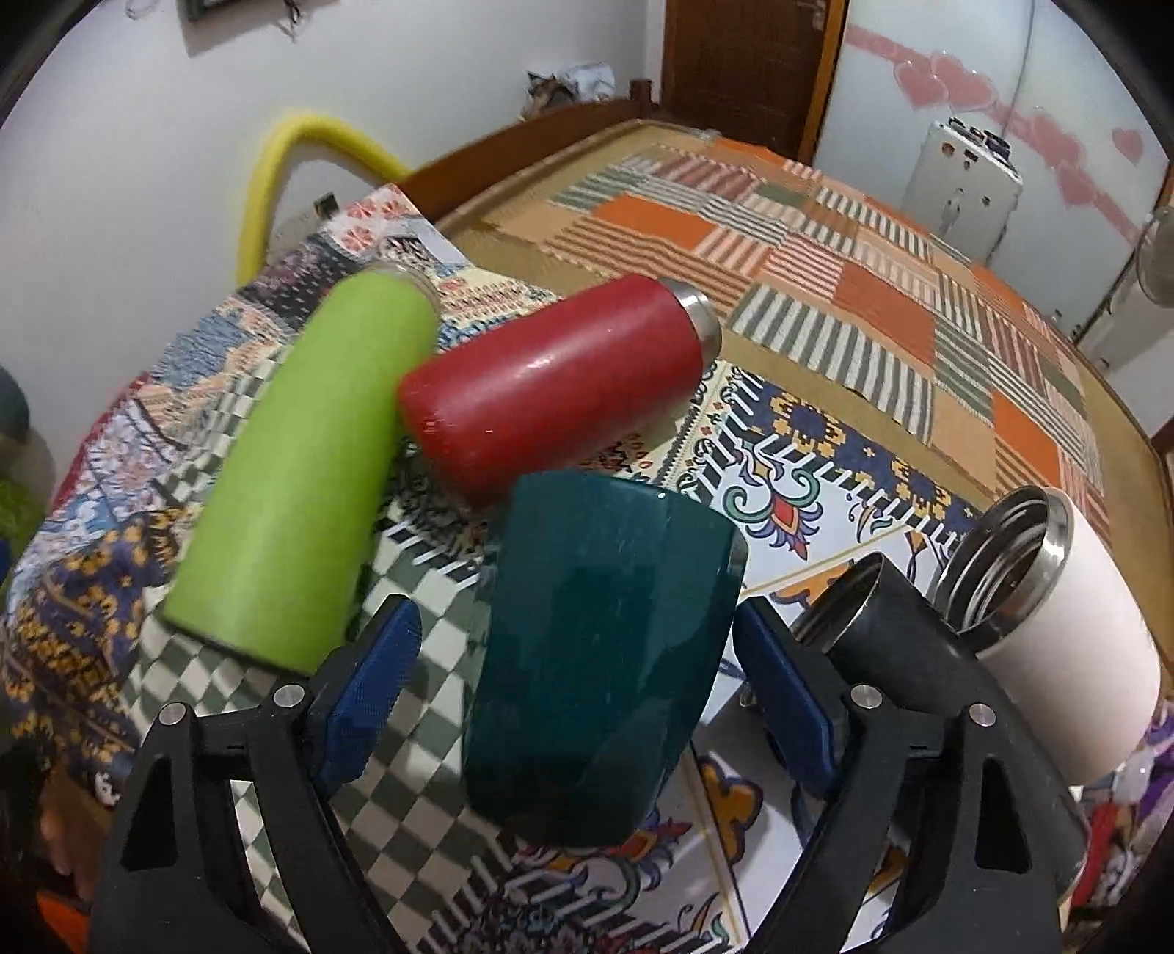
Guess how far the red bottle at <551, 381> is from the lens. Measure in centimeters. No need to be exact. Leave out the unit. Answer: 15
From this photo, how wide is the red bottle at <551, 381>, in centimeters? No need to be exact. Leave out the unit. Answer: 5
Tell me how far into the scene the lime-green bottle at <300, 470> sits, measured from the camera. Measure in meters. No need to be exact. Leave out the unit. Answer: 0.12
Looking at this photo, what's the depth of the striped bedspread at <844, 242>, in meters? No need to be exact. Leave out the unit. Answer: 0.62
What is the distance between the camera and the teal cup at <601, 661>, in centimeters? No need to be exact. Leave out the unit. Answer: 9
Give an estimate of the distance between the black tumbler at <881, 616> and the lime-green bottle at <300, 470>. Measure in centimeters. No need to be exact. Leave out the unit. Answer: 17
